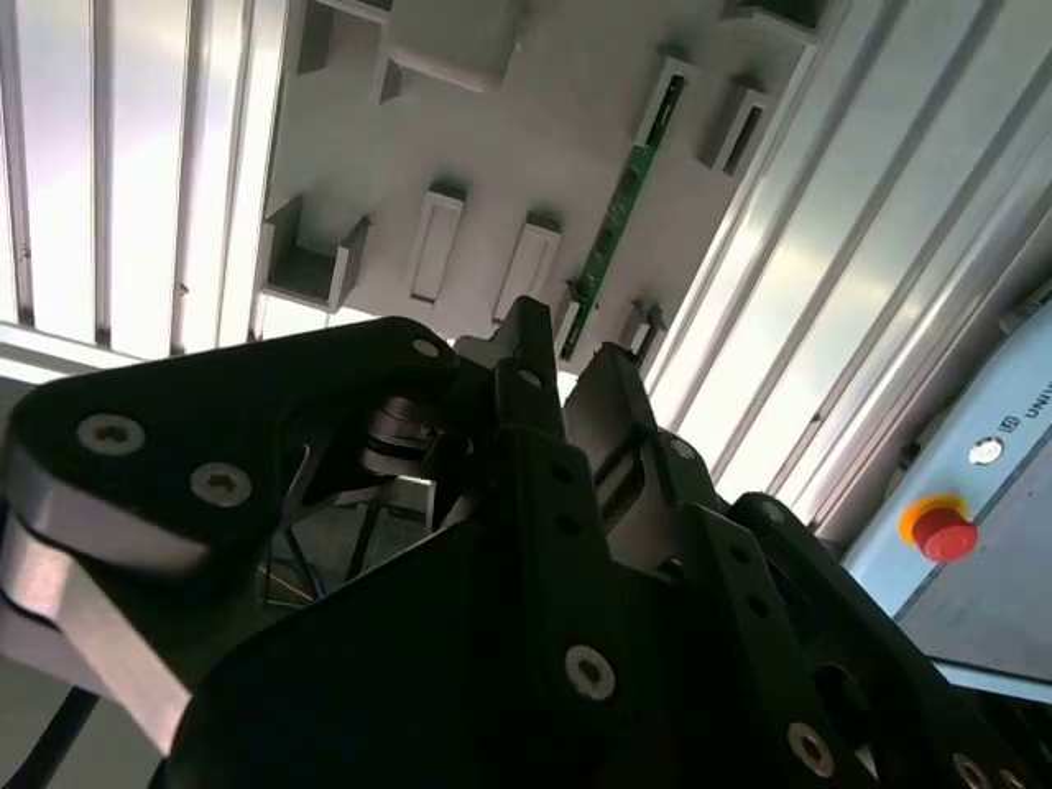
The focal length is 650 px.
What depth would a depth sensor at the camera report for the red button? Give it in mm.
344 mm
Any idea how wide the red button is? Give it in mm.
32 mm
